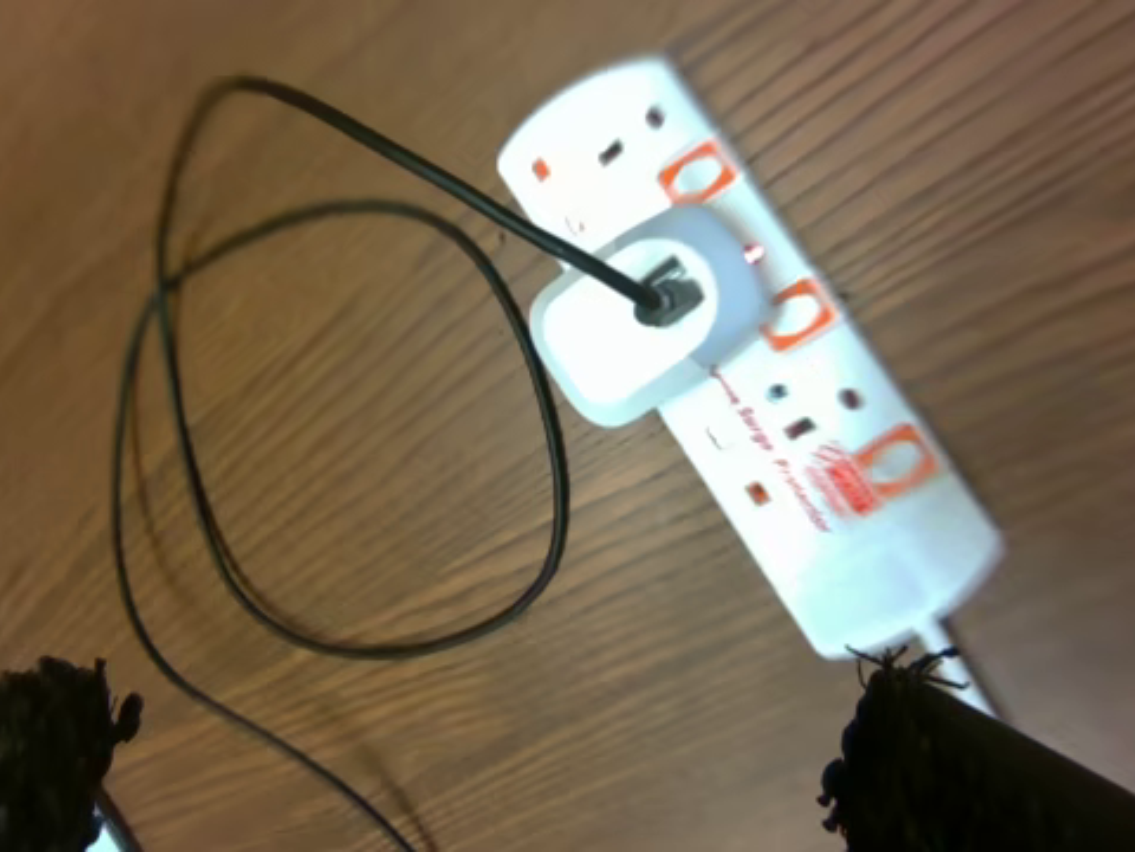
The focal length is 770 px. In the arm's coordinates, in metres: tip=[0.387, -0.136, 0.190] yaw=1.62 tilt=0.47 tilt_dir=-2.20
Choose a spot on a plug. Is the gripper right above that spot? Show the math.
Plug: pixel (627, 353)
Where the gripper would land: (681, 457)
Gap right in the picture ≈ -0.013 m
Gap up in the picture ≈ 0.036 m
Picture right, in the arm's axes = (cos(yaw), sin(yaw)) = (cos(1.62), sin(1.62)) = (-0.049, 0.999)
Picture up, in the arm's axes = (-sin(yaw), cos(yaw)) = (-0.999, -0.049)
Move = gap right × picture right + gap up × picture up = -0.013 × (-0.049, 0.999) + 0.036 × (-0.999, -0.049) = (-0.035, -0.015) m
New position = tip + move = (0.387, -0.136) + (-0.035, -0.015) = (0.352, -0.151) m
Distance to move = √((-0.035)² + (-0.015)²) = 0.038 m
Lined up (within 0.02 m)? 0.038 ≥ 0.02, so no
